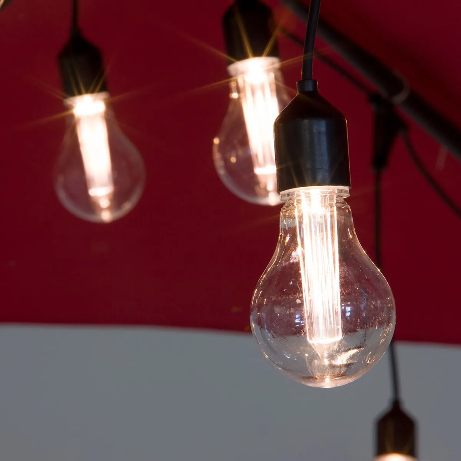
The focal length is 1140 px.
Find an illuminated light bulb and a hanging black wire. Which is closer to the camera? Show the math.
Illuminated light bulb: at (320, 258), depth ≈ 49.5 cm
Hanging black wire: at (379, 265), depth ≈ 73.1 cm
Comparison: 49.5 < 73.1
Answer: illuminated light bulb
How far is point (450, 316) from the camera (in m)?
0.974
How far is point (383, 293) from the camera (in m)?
0.491
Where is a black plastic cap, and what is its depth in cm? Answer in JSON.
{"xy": [310, 142], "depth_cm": 47.7}
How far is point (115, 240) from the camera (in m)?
1.021
